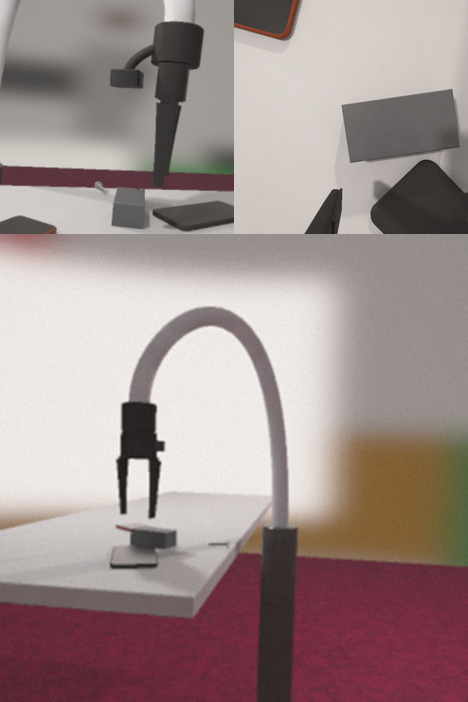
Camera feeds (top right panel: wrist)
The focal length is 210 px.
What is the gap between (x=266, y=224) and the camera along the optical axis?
20.1 cm

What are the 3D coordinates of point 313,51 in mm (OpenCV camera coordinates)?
(-33, -59, 192)

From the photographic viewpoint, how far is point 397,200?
0.604 ft

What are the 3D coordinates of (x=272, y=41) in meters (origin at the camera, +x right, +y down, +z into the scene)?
(-0.071, -0.068, 0.194)

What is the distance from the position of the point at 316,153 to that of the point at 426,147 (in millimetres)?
97

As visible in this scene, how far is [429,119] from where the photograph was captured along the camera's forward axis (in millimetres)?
154

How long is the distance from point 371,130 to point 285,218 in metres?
0.121

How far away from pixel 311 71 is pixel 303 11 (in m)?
0.054

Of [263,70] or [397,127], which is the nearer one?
[397,127]

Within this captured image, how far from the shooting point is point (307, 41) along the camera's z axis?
19.2 cm

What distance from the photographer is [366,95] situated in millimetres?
190

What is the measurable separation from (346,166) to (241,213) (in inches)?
4.24

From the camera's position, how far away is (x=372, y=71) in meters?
0.189

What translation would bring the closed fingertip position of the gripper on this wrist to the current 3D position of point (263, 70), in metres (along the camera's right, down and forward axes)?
(-0.111, -0.094, 0.067)

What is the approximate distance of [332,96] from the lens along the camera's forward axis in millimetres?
192

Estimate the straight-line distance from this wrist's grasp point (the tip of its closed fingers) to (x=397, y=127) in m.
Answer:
0.052

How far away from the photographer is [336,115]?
193mm

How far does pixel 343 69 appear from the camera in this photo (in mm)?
191

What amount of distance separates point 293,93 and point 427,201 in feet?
0.506

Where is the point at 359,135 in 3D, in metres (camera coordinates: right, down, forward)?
(0.007, 0.014, 0.158)
